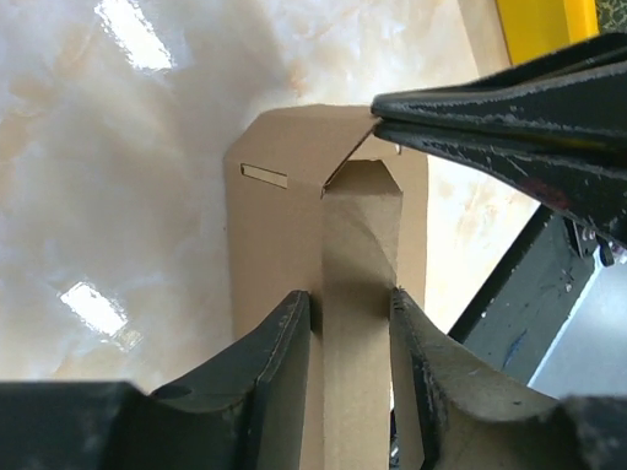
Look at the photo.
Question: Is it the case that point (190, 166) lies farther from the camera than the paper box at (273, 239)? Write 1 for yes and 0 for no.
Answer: 1

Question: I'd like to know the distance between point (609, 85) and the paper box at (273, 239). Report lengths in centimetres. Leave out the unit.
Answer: 11.0

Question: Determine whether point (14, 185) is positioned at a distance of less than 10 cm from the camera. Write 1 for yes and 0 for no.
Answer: 0

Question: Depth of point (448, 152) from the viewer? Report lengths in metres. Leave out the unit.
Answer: 0.127

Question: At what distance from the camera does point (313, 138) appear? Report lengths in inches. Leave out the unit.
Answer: 6.2

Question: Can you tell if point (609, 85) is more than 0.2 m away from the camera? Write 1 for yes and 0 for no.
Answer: 0

